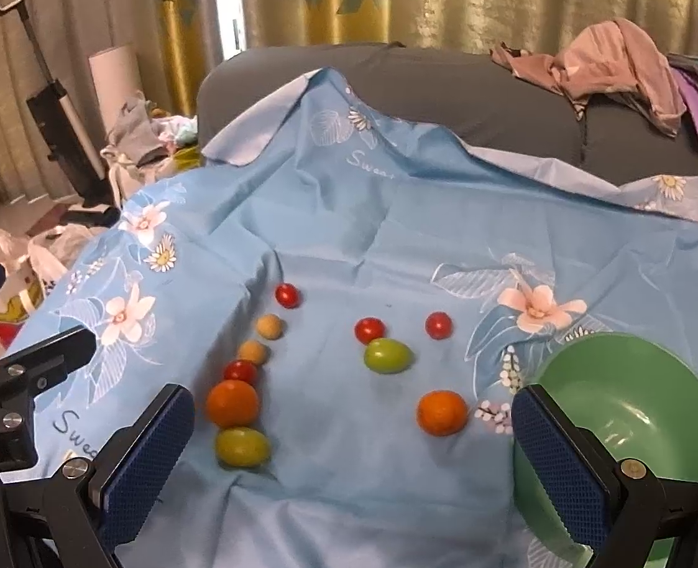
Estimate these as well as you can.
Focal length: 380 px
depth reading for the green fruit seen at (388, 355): 0.347 m
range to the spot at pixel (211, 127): 0.718 m
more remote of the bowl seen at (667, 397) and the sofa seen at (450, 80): the sofa
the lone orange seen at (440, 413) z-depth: 0.289 m
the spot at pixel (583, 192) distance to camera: 0.547 m
